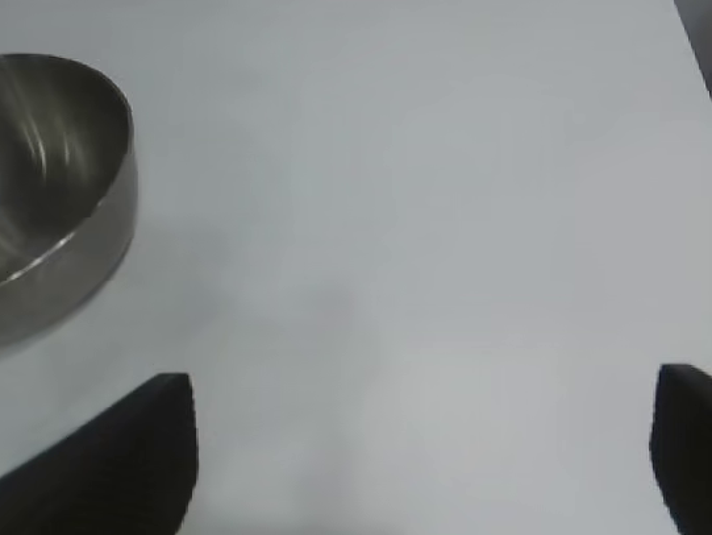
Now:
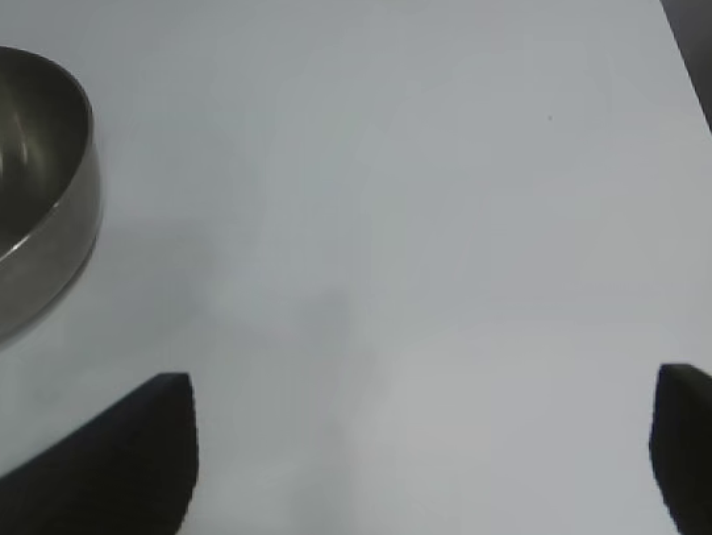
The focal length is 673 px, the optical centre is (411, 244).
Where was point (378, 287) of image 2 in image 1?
[398, 283]
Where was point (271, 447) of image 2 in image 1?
[297, 432]
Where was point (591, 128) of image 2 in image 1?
[606, 131]
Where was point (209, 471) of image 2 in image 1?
[239, 453]
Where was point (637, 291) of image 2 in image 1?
[648, 290]
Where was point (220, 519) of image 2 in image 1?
[249, 498]
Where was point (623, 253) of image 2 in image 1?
[635, 253]
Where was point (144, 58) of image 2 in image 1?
[176, 63]
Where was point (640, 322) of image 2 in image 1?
[650, 319]
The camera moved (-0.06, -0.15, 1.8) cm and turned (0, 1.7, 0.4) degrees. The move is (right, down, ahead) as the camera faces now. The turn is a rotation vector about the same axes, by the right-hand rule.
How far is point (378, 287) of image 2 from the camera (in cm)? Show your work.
In image 1: (398, 283)
Lens distortion: small
With the camera's turn undone = (398, 283) rotated by (0, -1.7, -0.4) degrees = (378, 283)
Parallax in y = 283 − 287 = -4 px, too small to triangulate
Depth by eye ≈ 39.6 cm
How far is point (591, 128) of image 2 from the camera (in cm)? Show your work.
In image 1: (606, 131)
Lens distortion: small
With the camera's turn undone = (606, 131) rotated by (0, -1.7, -0.4) degrees = (584, 131)
Parallax in x = 584 − 591 = -7 px, too small to triangulate
Depth by eye ≈ 50.2 cm
